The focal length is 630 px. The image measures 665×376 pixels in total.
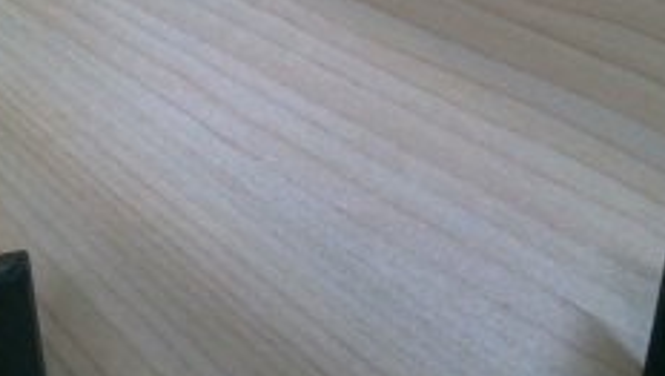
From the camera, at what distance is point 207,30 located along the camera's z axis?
12.7cm

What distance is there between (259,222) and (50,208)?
0.036 m

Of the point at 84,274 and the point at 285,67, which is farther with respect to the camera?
the point at 285,67

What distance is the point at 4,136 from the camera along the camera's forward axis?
0.111 metres

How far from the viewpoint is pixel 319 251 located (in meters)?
0.104

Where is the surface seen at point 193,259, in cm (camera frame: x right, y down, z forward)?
(-2.3, 1.2, 10.1)

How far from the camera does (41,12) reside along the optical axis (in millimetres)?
127

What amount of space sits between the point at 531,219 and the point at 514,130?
0.061ft

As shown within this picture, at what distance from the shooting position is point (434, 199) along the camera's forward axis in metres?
0.110

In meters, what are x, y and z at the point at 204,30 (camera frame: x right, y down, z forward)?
(-0.026, -0.032, 0.127)

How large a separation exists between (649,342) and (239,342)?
0.199 ft

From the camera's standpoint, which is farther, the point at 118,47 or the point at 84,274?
the point at 118,47

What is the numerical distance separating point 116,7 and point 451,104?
0.071 meters

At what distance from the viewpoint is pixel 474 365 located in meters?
0.096

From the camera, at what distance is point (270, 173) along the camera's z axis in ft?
0.363

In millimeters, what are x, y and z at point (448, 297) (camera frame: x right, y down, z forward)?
(18, 18, 101)

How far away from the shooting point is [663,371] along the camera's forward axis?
0.085 m

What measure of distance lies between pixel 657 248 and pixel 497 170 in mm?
29

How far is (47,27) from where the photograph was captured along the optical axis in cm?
12.5
